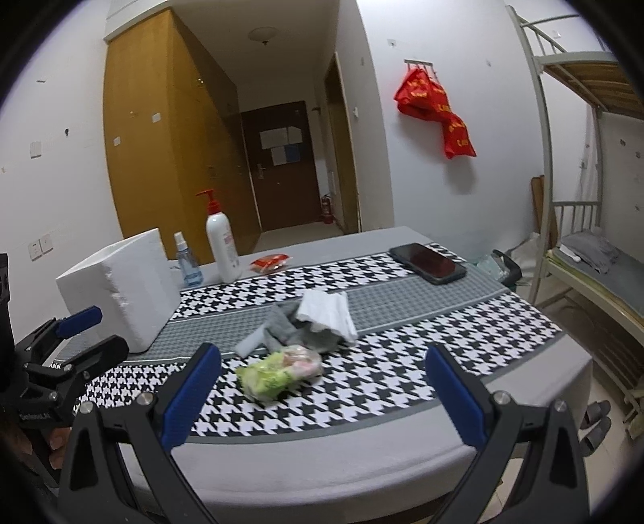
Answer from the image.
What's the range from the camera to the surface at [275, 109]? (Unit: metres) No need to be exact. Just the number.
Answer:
3.22
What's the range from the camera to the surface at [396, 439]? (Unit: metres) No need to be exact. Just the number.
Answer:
0.16
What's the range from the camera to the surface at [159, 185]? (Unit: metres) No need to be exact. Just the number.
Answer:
1.26
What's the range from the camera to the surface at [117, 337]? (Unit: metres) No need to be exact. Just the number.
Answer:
0.11
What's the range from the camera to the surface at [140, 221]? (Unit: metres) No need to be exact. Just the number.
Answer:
1.33
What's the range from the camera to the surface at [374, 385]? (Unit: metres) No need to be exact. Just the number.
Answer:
0.22
